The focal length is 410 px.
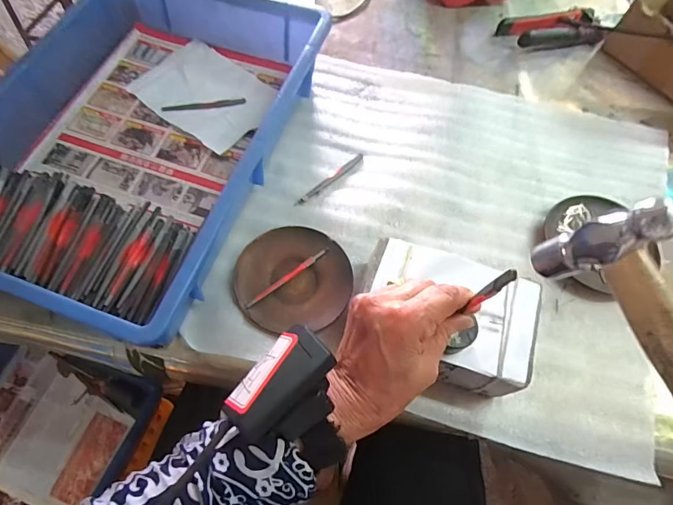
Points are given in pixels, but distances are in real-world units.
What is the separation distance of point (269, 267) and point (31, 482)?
0.49 meters

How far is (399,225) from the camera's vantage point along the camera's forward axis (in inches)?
17.91

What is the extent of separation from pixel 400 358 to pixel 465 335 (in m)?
0.10

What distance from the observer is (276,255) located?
413mm

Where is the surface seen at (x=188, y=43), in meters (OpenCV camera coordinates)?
(-0.203, -0.281, 0.557)

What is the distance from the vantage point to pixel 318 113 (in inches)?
20.53

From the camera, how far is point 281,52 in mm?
545

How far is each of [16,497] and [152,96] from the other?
1.877 feet

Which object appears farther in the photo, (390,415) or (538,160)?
(538,160)

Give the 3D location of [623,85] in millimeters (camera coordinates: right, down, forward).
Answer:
(384, -223, 618)

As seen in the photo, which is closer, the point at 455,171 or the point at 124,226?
the point at 124,226

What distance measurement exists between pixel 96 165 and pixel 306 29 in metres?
0.29

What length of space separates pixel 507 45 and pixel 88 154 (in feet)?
1.88

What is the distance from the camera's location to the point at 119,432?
56.1cm

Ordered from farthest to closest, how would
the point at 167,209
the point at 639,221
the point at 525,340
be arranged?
1. the point at 167,209
2. the point at 525,340
3. the point at 639,221

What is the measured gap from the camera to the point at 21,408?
55.1 cm

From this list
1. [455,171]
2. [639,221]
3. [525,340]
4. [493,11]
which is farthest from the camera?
[493,11]

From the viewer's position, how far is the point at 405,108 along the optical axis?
54.1 centimetres

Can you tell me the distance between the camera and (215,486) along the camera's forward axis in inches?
8.93

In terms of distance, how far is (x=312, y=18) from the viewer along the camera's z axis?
1.649 ft

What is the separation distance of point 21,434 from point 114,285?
1.280ft

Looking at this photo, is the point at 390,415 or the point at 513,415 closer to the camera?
the point at 390,415

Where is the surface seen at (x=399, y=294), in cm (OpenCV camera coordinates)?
(3.9, 2.8, 26.9)
